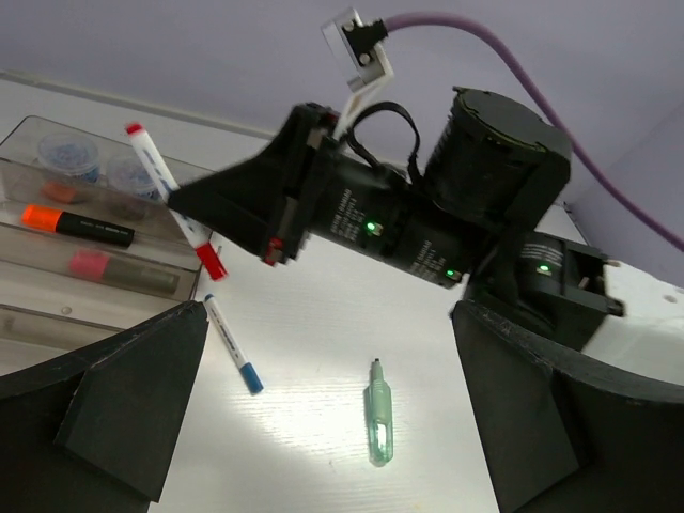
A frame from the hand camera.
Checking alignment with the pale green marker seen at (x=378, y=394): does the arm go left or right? right
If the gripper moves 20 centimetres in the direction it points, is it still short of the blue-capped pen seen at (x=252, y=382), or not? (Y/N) N
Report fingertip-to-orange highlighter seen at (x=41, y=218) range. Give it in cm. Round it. ~42 centimetres
